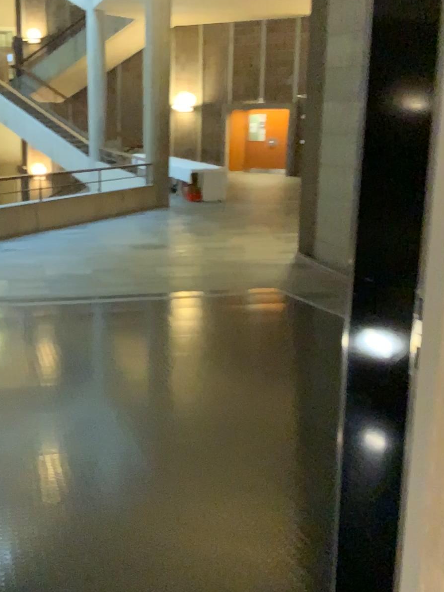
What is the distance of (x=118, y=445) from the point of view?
376 centimetres

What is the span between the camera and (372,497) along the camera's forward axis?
1858 mm

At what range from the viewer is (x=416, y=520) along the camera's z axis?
1.68 m

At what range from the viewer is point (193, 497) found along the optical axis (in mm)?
3241

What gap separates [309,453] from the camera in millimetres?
3673

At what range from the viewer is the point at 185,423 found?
3.99 metres

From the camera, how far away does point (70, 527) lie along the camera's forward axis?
9.68 feet

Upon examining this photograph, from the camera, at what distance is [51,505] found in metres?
3.14

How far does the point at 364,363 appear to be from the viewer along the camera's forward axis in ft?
6.08
